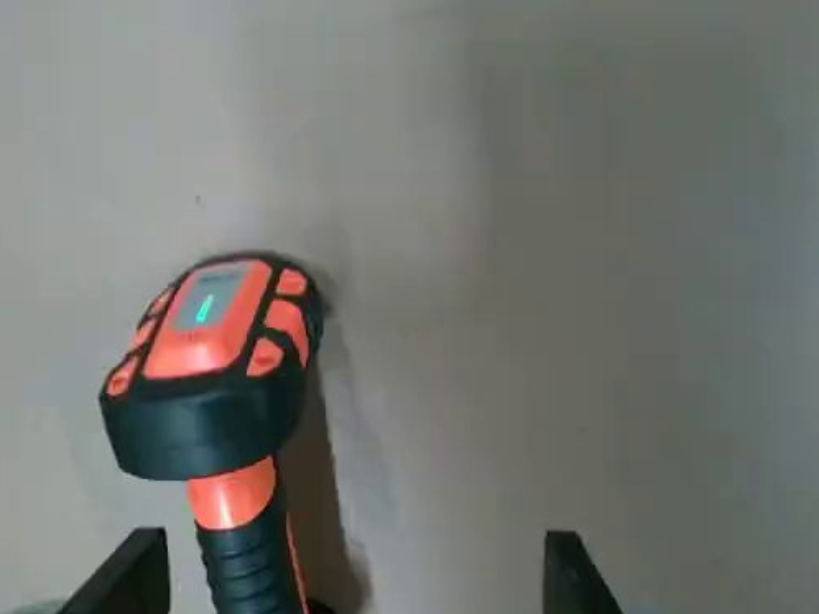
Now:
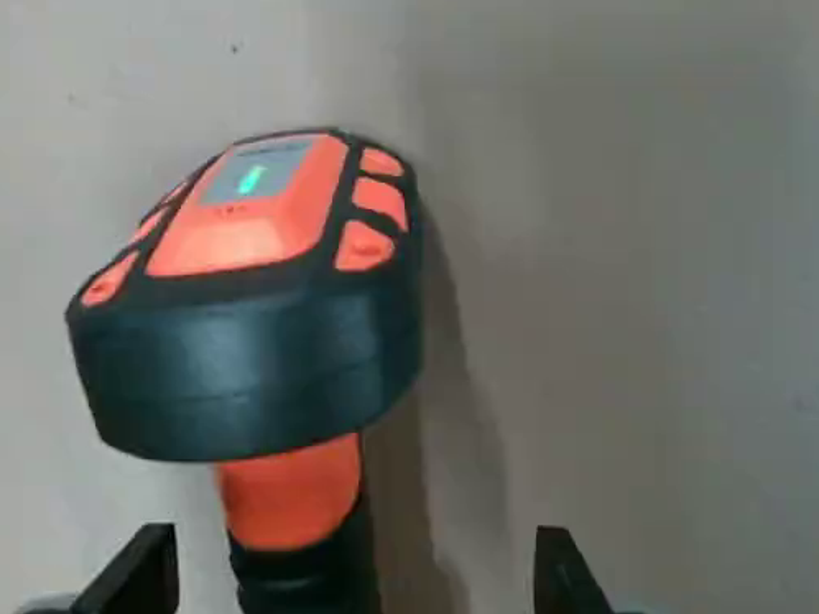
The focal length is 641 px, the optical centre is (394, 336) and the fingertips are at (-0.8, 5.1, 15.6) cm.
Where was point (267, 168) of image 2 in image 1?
[215, 298]
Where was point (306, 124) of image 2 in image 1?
[247, 247]
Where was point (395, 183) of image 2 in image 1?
[296, 300]
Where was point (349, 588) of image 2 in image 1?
[270, 548]
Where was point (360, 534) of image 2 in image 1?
[278, 514]
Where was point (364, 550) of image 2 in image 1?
[275, 527]
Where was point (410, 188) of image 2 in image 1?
[311, 293]
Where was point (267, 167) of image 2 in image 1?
[215, 296]
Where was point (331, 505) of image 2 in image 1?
[257, 497]
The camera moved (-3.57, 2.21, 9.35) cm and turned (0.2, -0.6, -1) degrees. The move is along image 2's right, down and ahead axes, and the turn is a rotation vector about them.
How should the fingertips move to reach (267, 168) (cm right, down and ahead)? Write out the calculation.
Match in image 1: (215, 298)
Lens distortion: small
With the camera's turn undone = (215, 298) rotated by (-0.2, 0.6, 1) degrees = (223, 297)
Shift in y = 297 - 168 = 129 px
Pixels from centre = 297 - 336 = -39 px
Depth = (focal length × move down - pixels from centre × move ahead) / shift = (641 × 2.21 - (-39) × 9.35) / 129 = (1416.61 - (-364.65)) / 129 = 1781.26 / 129 = 13.8 cm
Right of the camera = (x - centre x) × depth / focal length = (267 - 394) × 13.8 / 641 = -2.7 cm
Down from the camera = (y - centre y) × depth / focal length = (168 - 336) × 13.8 / 641 = -3.6 cm
Offset = (right, down, depth) - fingertips = (-2.7, -3.6, 13.8) - (-0.8, 5.1, 15.6) = (-1.9, -8.7, -1.8) cm
Between the fingers? no
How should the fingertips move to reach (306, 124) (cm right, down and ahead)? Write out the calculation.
Match in image 1: (247, 247)
Lens distortion: small
With the camera's turn undone = (247, 247) rotated by (-0.2, 0.6, 1) degrees = (256, 247)
Shift in y = 247 - 124 = 123 px
Pixels from centre = 247 - 336 = -89 px
Depth = (focal length × move down - pixels from centre × move ahead) / shift = (641 × 2.21 - (-89) × 9.35) / 123 = (1416.61 - (-832.15)) / 123 = 2248.76 / 123 = 18.3 cm
Right of the camera = (x - centre x) × depth / focal length = (306 - 394) × 18.3 / 641 = -2.5 cm
Down from the camera = (y - centre y) × depth / focal length = (124 - 336) × 18.3 / 641 = -6.1 cm
Offset = (right, down, depth) - fingertips = (-2.5, -6.1, 18.3) - (-0.8, 5.1, 15.6) = (-1.7, -11.2, 2.7) cm
Between the fingers? no
